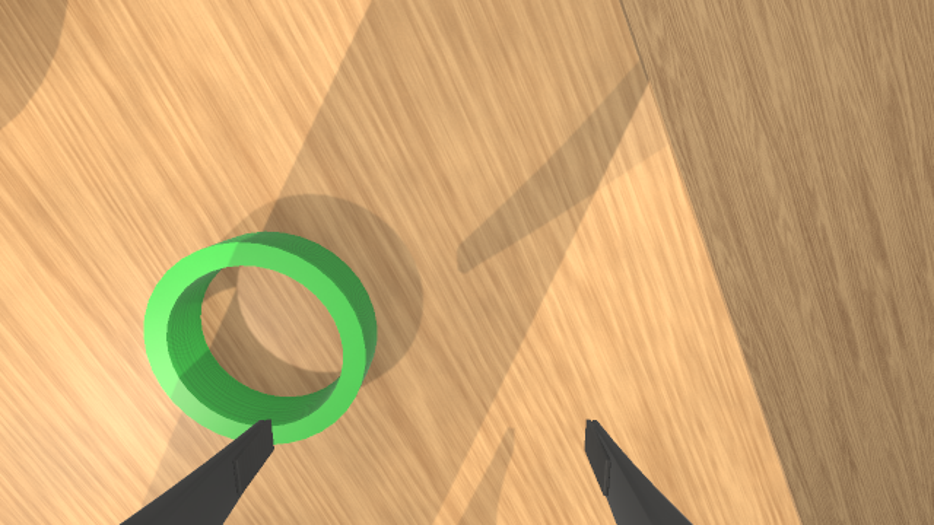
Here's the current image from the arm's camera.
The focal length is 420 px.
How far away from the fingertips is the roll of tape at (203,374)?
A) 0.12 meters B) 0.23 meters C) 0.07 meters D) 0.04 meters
A
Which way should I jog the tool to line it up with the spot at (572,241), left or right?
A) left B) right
B
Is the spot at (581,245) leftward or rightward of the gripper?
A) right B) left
A
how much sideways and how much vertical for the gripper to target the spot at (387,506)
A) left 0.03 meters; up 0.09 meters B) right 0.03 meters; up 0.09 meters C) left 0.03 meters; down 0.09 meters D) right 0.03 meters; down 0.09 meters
C
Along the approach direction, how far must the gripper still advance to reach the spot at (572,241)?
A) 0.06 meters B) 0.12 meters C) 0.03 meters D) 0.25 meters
A
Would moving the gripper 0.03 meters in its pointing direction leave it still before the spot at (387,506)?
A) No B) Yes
B
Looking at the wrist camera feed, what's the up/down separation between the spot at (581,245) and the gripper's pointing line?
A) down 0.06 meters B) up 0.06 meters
B
